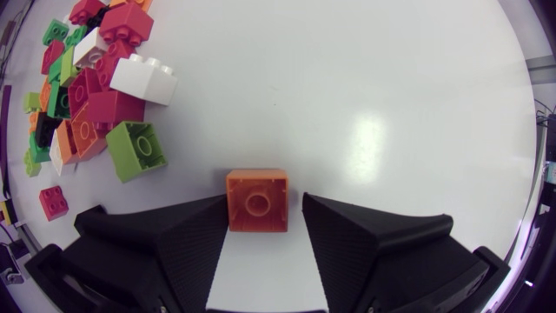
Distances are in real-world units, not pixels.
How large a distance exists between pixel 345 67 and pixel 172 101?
0.12 metres

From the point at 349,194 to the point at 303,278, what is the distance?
0.245ft

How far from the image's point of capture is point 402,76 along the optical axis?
115 millimetres

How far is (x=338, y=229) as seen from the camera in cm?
7.2

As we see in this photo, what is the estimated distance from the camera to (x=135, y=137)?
110 millimetres

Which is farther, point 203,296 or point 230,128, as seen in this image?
point 230,128

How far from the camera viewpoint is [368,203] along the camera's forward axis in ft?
0.40

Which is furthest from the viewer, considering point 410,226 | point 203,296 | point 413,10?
point 413,10

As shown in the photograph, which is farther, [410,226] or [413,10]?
[413,10]

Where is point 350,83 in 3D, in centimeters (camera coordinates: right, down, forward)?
(5.2, -4.1, 11.6)

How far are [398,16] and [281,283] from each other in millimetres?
235

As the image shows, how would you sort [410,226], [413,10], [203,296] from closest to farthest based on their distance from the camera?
[410,226] < [203,296] < [413,10]

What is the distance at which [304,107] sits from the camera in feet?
0.39

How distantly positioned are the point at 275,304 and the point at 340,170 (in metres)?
0.12

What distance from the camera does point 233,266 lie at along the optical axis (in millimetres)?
125

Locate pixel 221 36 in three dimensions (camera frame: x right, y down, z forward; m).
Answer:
(-0.032, -0.074, 0.114)

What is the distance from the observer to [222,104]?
117 millimetres

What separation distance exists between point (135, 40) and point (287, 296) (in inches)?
9.05

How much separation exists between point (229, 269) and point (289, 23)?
0.18 m

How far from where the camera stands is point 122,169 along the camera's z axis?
0.09 metres

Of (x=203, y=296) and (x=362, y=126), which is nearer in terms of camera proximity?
(x=203, y=296)

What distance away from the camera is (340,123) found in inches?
4.64

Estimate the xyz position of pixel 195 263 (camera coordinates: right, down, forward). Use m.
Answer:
(-0.032, 0.050, 0.069)
